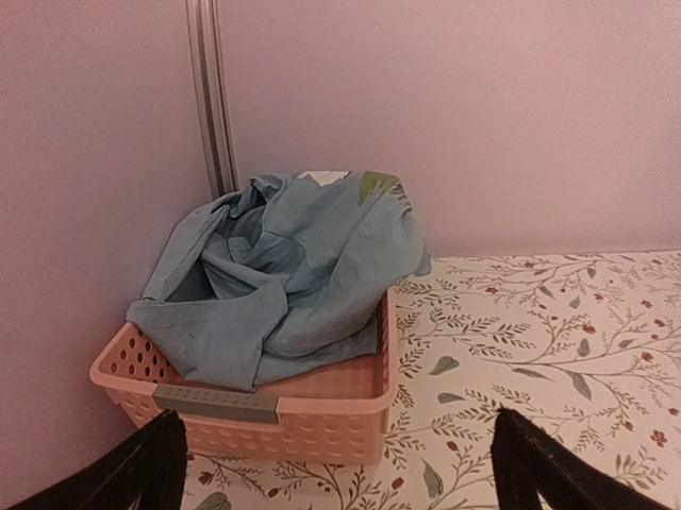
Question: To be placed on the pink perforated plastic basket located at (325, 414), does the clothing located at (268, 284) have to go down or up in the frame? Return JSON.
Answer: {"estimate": "down"}

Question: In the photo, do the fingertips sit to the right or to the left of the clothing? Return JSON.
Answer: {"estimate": "right"}

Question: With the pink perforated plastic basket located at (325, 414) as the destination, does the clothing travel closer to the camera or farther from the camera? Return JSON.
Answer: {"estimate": "closer"}

